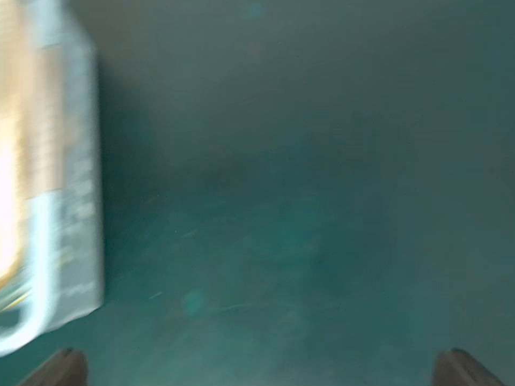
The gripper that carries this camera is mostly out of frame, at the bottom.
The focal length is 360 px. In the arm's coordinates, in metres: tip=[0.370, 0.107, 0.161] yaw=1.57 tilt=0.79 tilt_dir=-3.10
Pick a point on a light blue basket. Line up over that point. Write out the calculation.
Light blue basket: at (58, 224)
Spot straight below the gripper: (267, 326)
Gap right in the image ≈ -0.113 m
Gap up in the image ≈ 0.051 m
Image right, in the arm's axes = (cos(yaw), sin(yaw)) = (cos(1.57), sin(1.57)) = (0.001, 1.000)
Image up, in the arm's axes = (-sin(yaw), cos(yaw)) = (-1.000, 0.001)
Move = gap right * image right + gap up * image up = -0.113 * (0.001, 1.000) + 0.051 * (-1.000, 0.001) = (-0.051, -0.113) m
Target = tip + move = (0.370, 0.107) + (-0.051, -0.113) = (0.319, -0.006) m
Distance to move = sqrt((-0.051)^2 + (-0.113)^2) = 0.124 m
Lined up before moving (within 0.02 m)? 0.124 >= 0.02, so no
